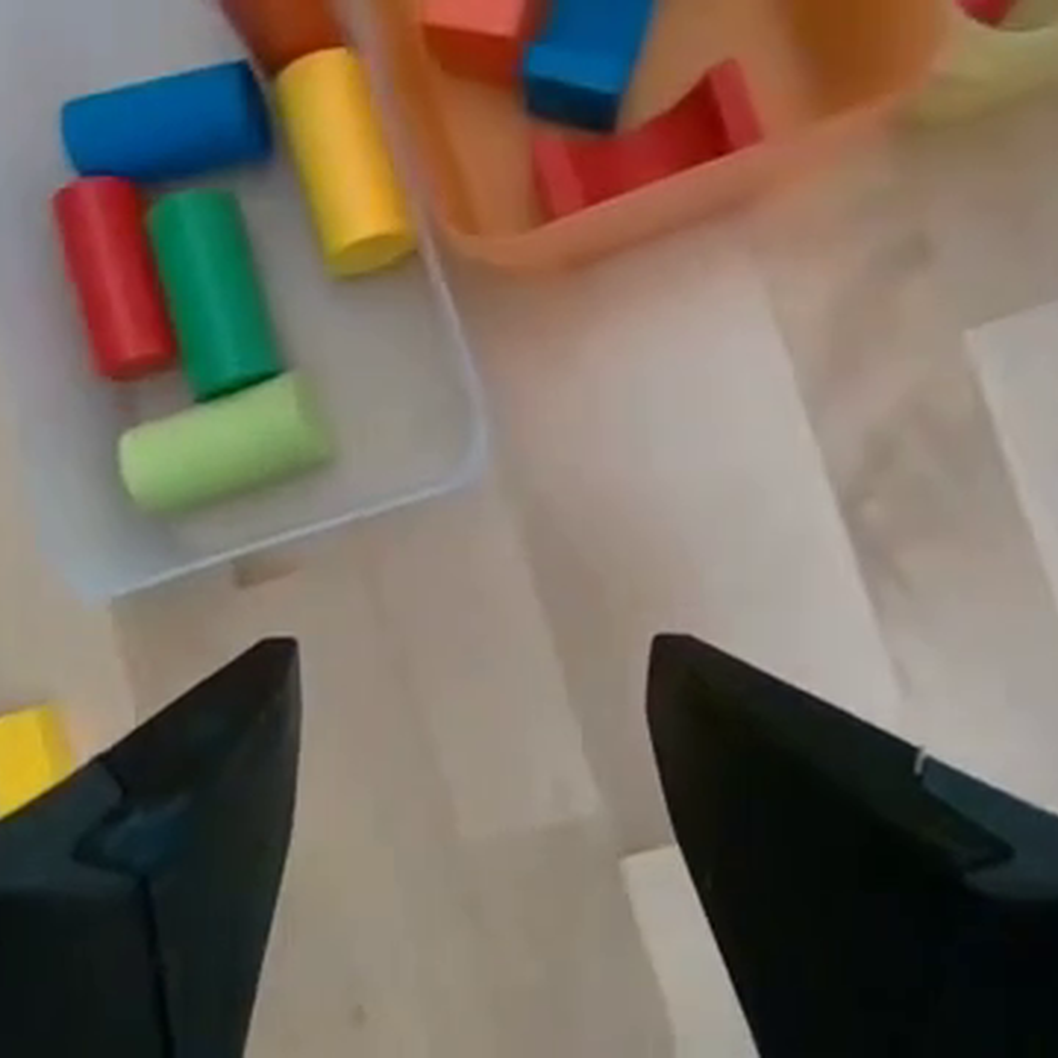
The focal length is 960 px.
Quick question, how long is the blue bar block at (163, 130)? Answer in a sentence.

That's around 6.4 cm.

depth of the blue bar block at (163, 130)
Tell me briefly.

About 29.2 cm.

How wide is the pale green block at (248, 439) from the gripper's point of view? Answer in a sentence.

I'd estimate 2.9 cm.

